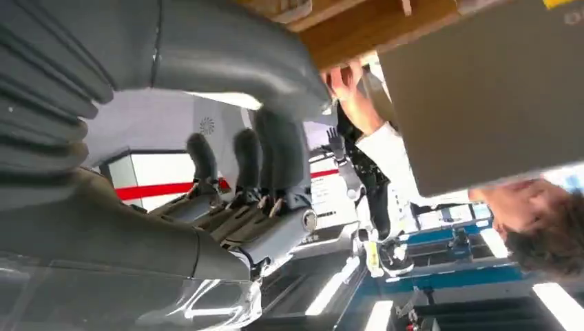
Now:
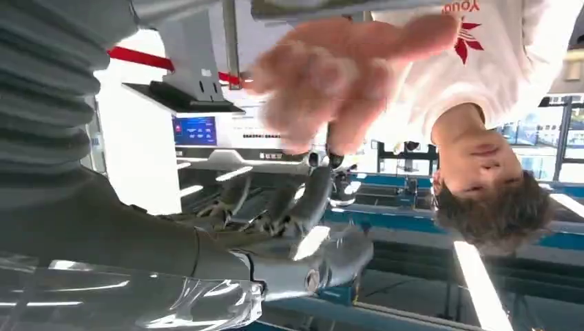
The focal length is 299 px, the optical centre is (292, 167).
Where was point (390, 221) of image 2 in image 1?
[452, 278]
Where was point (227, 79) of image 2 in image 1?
hidden
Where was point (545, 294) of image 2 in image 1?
out of view
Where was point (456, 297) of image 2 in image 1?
out of view
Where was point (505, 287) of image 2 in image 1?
out of view
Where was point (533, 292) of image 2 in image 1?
out of view
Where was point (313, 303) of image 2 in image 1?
out of view
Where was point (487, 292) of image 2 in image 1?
out of view
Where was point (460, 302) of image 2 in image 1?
out of view
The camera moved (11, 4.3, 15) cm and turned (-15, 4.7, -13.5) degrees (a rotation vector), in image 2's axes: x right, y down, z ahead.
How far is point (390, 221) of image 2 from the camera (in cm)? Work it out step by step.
In image 1: (452, 278)
Lens distortion: small
Corrected for the turn = (452, 278) rotated by (15, -4.7, 13.5) degrees = (394, 221)
Shift in x = 394 - 390 = 4 px, too small to triangulate
Estimated depth: about 421.0 cm
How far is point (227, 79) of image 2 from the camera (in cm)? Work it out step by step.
In image 1: hidden, so can't triangulate
Estimated depth: about 185.3 cm
